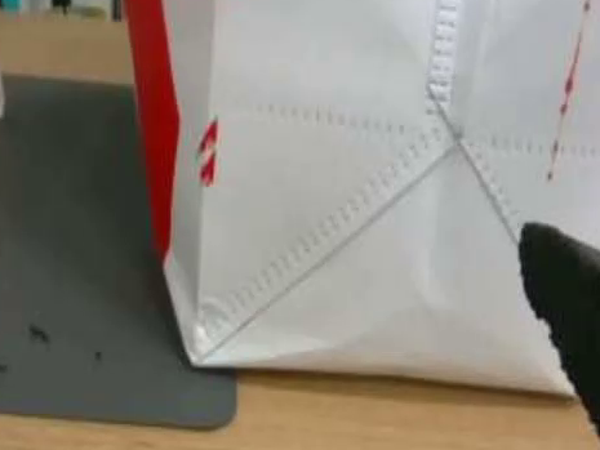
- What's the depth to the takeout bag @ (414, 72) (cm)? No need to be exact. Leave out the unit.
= 27
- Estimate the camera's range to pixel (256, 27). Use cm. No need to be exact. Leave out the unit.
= 26
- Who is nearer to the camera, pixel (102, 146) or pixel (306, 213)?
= pixel (306, 213)
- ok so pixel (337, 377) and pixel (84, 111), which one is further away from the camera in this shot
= pixel (84, 111)
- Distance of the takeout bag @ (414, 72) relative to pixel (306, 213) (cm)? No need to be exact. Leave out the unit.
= 6
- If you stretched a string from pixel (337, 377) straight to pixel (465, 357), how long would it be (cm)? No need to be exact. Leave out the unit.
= 6
